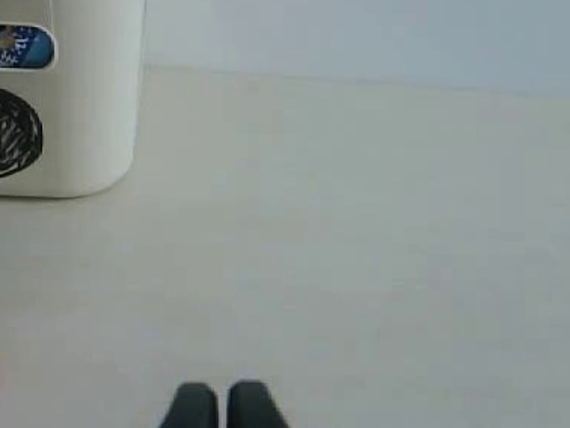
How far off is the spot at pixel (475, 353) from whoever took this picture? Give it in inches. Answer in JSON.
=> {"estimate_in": 15.7}
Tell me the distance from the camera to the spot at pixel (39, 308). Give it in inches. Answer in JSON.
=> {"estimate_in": 15.2}
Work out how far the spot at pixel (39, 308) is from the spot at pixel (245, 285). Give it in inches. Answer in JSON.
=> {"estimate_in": 4.5}
